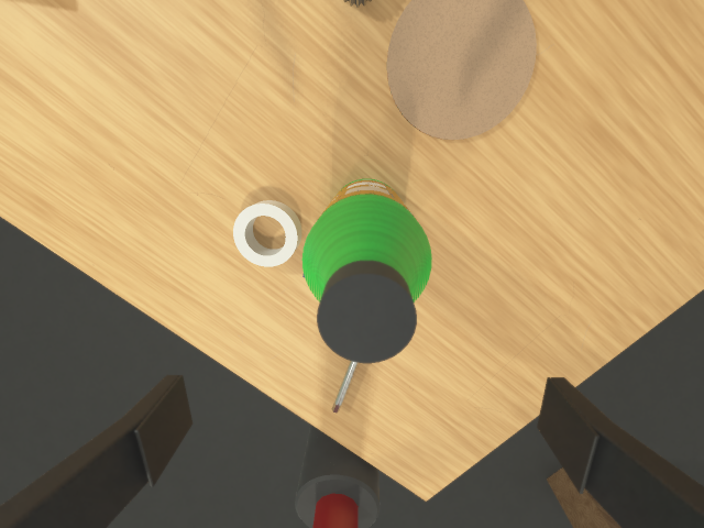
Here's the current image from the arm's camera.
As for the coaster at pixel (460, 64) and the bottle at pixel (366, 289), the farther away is the coaster.
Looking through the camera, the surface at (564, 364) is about 30.2 cm away.
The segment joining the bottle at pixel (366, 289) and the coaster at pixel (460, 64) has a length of 20.8 cm.
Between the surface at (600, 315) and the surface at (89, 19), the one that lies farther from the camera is the surface at (600, 315).
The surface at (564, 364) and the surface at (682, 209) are 15.5 cm apart.
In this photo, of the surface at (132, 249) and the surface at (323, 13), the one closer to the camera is the surface at (323, 13).
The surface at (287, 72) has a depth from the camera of 23.6 cm.
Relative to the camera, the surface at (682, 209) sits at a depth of 25.5 cm.
